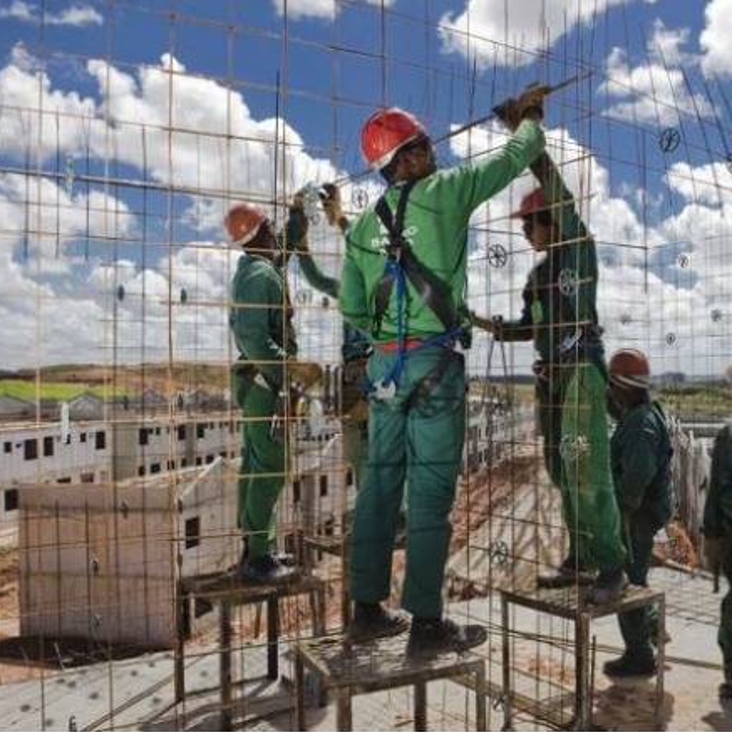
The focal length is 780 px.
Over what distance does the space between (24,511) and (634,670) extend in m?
6.30

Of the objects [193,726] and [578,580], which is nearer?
[578,580]

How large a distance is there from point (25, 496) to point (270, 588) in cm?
506

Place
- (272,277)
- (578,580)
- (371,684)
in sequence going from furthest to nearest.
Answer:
(272,277), (578,580), (371,684)

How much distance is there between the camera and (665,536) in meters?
9.07

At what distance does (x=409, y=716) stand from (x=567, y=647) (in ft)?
3.06

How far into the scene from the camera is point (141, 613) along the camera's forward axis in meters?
9.01

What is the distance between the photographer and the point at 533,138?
3.07m

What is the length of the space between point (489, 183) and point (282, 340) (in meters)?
1.83

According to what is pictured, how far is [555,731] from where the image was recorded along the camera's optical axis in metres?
3.82

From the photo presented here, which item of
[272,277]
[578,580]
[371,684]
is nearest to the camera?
[371,684]

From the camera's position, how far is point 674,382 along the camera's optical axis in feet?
26.4

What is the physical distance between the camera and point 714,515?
449cm

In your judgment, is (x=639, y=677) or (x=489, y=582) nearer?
(x=489, y=582)

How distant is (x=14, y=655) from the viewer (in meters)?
10.6

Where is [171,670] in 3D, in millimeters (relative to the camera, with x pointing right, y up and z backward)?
(-1273, -1996, -5194)

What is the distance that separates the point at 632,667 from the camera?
15.0 feet

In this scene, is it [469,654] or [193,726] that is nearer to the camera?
[469,654]

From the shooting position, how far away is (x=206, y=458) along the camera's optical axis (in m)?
20.4

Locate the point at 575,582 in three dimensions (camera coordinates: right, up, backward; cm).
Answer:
(104, -107, -388)

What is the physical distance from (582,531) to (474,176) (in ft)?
6.18

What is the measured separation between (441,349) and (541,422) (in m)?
1.35

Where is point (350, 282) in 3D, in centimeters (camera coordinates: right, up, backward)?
(-6, 35, -324)
